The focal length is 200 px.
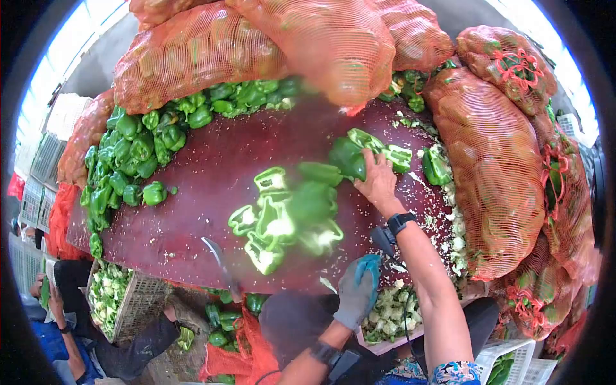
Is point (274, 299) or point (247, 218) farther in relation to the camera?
point (247, 218)

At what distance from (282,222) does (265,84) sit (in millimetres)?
479

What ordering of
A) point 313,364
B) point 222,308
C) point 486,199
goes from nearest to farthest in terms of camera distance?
1. point 313,364
2. point 486,199
3. point 222,308

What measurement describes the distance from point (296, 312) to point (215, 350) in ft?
1.875

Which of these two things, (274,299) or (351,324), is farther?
(274,299)

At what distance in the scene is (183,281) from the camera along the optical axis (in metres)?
0.445

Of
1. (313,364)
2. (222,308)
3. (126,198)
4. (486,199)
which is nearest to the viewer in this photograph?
(313,364)

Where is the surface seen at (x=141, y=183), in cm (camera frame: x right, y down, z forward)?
(-66.0, -7.9, 58.2)

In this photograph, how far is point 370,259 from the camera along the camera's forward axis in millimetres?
361

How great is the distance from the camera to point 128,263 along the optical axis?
45.1cm

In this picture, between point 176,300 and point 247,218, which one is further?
point 176,300

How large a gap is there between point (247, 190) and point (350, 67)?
1.351ft

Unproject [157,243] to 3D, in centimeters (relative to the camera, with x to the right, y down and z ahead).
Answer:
(-47.1, 12.9, 48.4)

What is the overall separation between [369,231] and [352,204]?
0.082 m

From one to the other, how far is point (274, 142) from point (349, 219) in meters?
0.333

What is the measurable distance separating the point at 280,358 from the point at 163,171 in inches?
28.00

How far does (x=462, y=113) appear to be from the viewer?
0.383 meters

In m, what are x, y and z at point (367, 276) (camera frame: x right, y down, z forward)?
(0.110, 0.132, 0.327)

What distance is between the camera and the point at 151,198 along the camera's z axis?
497 millimetres

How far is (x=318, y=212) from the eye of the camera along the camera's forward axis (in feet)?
1.429

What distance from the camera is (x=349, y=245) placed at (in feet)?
1.536

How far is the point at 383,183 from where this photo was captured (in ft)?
1.371

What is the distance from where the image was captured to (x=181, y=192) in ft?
1.809
